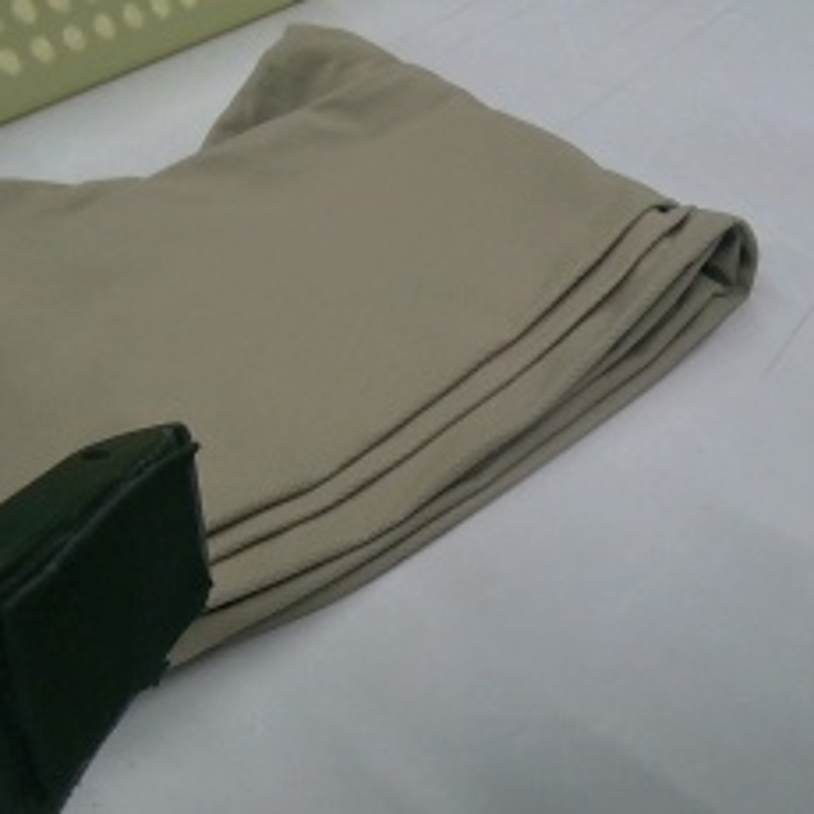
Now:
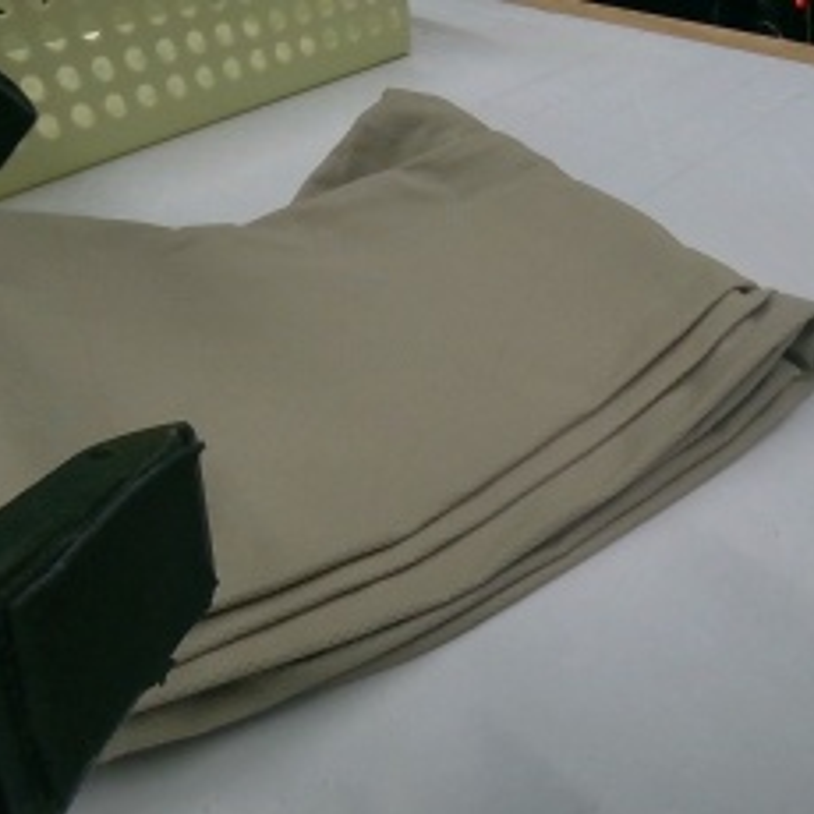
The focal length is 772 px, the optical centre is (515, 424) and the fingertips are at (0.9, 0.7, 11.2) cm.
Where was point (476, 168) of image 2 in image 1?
[388, 102]
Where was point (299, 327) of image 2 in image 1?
[206, 277]
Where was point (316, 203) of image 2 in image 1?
[224, 150]
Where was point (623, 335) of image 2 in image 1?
[540, 262]
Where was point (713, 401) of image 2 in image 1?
[628, 322]
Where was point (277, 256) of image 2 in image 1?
[184, 207]
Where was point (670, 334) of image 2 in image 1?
[588, 258]
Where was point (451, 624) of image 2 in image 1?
[373, 563]
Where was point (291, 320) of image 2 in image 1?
[198, 270]
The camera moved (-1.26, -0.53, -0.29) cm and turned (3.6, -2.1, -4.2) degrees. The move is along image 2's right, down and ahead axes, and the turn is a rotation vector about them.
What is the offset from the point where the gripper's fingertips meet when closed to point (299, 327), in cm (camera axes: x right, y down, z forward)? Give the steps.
Same point in image 1: (206, 277)
Lens distortion: small
Corrected for the turn = (206, 277) rotated by (-3.6, 2.1, 4.2) degrees = (251, 308)
Disparity in x = 251 − 299 = -48 px
Pixels from centre = 251 − 515 = -264 px
Depth = (focal length × move right − pixels from centre × move ahead) ÷ disparity = (772 × (-1.26) − (-264) × (-0.29)) ÷ (-48) = (-972.72 − 76.56) ÷ (-48) = -1049.28 ÷ (-48) = 21.9 cm
Right of the camera = (x − centre x) × depth ÷ focal length = (299 − 515) × 21.9 ÷ 772 = -6.1 cm
Down from the camera = (y − centre y) × depth ÷ focal length = (327 − 424) × 21.9 ÷ 772 = -2.8 cm
Offset = (right, down, depth) − fingertips = (-6.1, -2.8, 21.9) − (0.9, 0.7, 11.2) = (-7.0, -3.5, 10.7) cm
Between the fingers? no
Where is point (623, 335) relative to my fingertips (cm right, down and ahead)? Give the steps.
Same point in image 1: (540, 262)
Lens distortion: small
Corrected for the turn = (540, 262) rotated by (-3.6, 2.1, 4.2) degrees = (578, 315)
Disparity in x = 578 − 623 = -45 px
Pixels from centre = 578 − 515 = 63 px
Depth = (focal length × move right − pixels from centre × move ahead) ÷ disparity = (772 × (-1.26) − 63 × (-0.29)) ÷ (-45) = (-972.72 − (-18.27)) ÷ (-45) = -954.45 ÷ (-45) = 21.2 cm
Right of the camera = (x − centre x) × depth ÷ focal length = (623 − 515) × 21.2 ÷ 772 = 3.0 cm
Down from the camera = (y − centre y) × depth ÷ focal length = (335 − 424) × 21.2 ÷ 772 = -2.4 cm
Offset = (right, down, depth) − fingertips = (3.0, -2.4, 21.2) − (0.9, 0.7, 11.2) = (2.1, -3.1, 10.0) cm
Between the fingers? no
